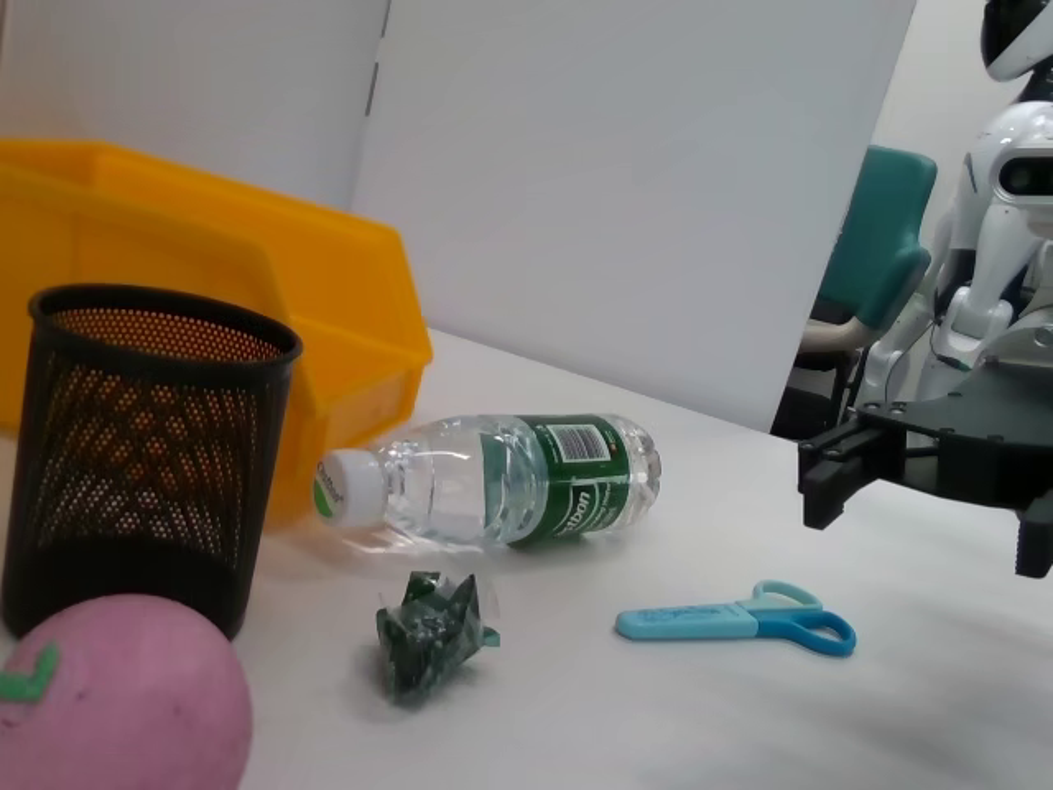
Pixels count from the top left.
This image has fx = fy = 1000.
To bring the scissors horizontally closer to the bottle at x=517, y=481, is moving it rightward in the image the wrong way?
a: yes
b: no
a
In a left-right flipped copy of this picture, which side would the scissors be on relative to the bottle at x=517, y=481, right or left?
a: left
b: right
a
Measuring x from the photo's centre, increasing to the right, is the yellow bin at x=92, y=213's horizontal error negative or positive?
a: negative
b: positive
a
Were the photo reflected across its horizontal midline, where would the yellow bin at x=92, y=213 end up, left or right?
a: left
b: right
a
